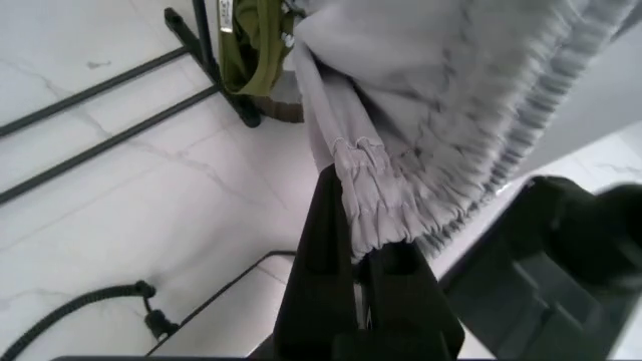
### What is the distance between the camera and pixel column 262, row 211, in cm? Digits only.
77.8

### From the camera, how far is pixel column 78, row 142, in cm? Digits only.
73.8

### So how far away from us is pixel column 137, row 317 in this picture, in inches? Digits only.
25.5

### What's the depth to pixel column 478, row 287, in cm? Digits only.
31.3

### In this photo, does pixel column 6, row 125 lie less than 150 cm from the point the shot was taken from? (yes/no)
yes

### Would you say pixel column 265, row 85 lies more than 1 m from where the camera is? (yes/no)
no

